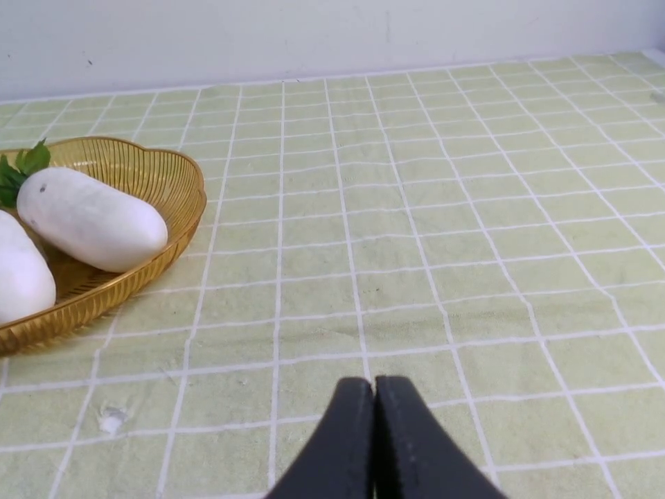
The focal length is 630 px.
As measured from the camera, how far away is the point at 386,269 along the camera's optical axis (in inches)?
16.21

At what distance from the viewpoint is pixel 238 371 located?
1.115ft

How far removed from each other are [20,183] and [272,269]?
197mm

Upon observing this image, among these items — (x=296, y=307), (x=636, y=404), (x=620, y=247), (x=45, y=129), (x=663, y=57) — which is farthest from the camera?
(x=663, y=57)

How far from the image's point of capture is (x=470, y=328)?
13.99 inches

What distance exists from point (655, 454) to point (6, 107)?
2.468 ft

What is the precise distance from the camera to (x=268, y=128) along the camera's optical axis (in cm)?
64.5

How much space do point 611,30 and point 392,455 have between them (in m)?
0.811

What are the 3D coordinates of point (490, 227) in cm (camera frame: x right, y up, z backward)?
(11.4, 1.6, -44.8)

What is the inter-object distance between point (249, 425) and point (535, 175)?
1.071 feet

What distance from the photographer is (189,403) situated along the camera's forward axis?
12.73 inches

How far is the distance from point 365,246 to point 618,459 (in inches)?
8.56

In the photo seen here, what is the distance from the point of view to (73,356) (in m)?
0.360

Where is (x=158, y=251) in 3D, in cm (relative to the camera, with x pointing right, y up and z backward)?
(-10.9, -0.2, -39.7)

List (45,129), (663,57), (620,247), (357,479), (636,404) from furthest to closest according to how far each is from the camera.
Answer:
(663,57), (45,129), (620,247), (636,404), (357,479)

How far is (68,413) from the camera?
1.065 feet

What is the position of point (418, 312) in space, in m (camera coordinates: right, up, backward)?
(0.051, -0.038, -0.370)

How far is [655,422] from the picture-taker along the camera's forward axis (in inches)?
11.38

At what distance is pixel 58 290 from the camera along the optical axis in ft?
1.379

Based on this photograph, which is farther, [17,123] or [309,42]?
[309,42]

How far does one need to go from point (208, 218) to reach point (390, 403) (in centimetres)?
40.8

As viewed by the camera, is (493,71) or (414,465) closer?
(414,465)

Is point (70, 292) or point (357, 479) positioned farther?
point (70, 292)
